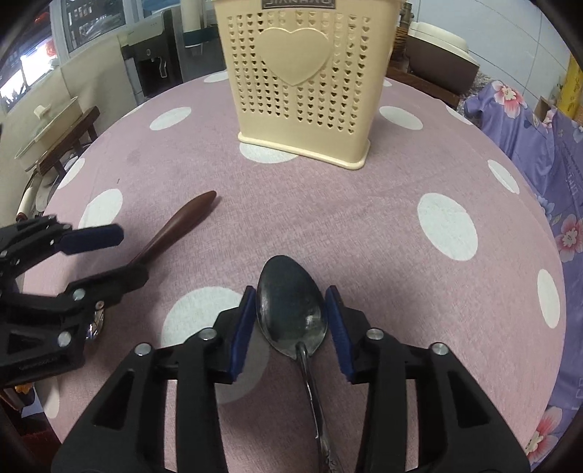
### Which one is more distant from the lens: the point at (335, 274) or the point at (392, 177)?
point at (392, 177)

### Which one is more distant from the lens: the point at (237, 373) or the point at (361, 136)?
point at (361, 136)

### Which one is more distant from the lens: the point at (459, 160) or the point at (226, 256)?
point at (459, 160)

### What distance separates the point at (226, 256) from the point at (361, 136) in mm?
139

